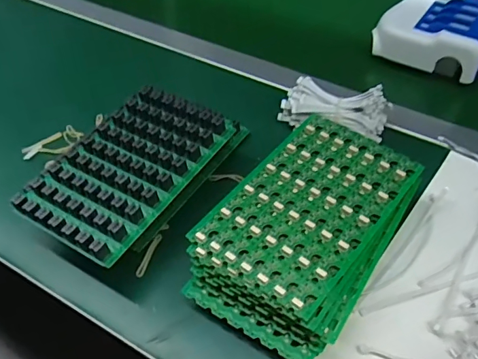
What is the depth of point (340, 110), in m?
0.48
